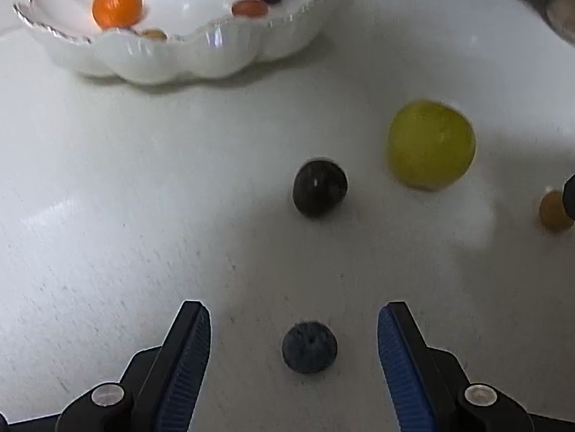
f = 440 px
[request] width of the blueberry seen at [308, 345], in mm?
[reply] approximately 22 millimetres
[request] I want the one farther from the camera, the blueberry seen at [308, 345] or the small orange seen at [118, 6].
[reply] the small orange
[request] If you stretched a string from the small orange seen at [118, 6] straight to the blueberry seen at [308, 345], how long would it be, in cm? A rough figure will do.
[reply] approximately 31 centimetres
